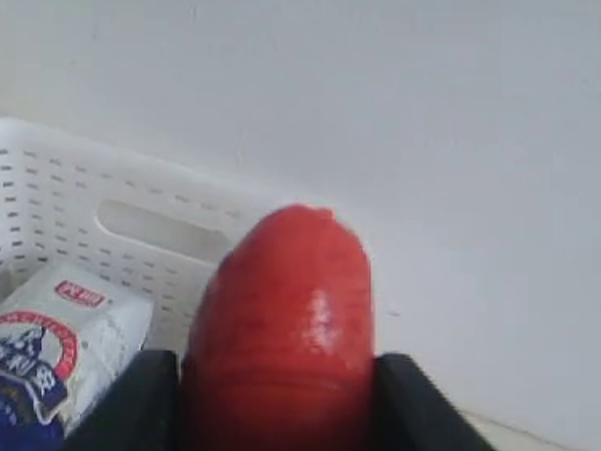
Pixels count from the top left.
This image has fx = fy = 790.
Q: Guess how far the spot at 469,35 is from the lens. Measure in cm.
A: 21.3 centimetres from the camera.
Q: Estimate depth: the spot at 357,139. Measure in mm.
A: Depth: 247 millimetres.
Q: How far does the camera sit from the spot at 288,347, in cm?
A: Roughly 9.7 centimetres.
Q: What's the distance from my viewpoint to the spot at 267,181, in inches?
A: About 10.6 inches.
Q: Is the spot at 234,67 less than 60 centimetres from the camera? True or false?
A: true
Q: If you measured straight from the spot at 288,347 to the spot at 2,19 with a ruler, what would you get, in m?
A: My estimate is 0.199 metres.
